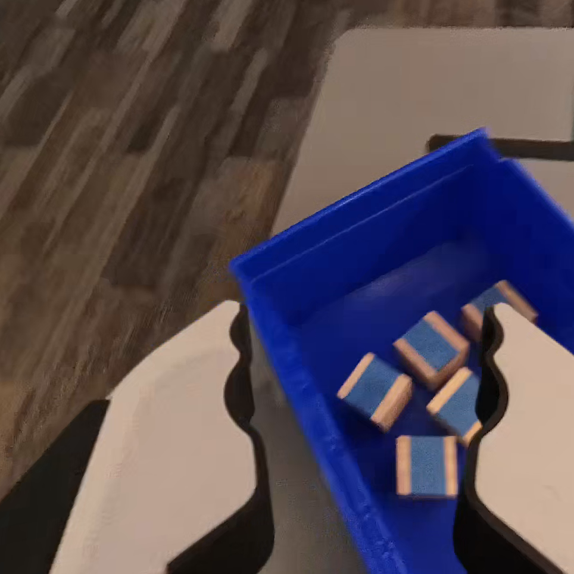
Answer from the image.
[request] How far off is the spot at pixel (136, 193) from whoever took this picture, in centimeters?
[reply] It's roughly 169.0 centimeters from the lens.
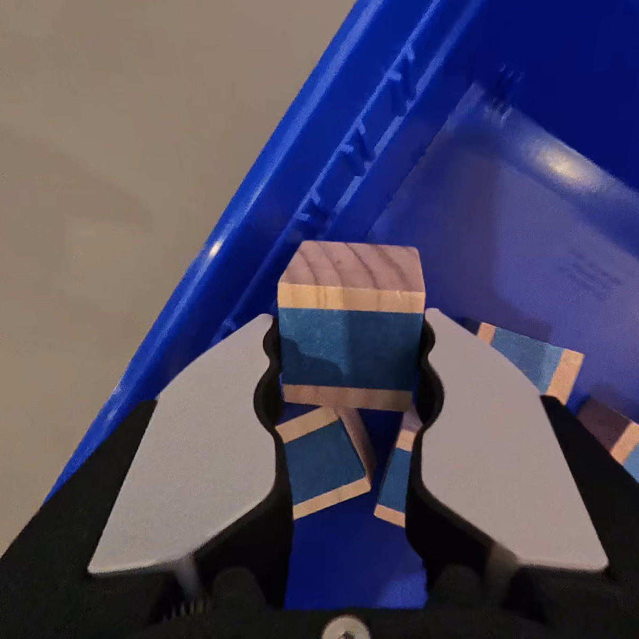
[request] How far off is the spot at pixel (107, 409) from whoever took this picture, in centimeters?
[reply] It's roughly 12.1 centimeters from the lens.
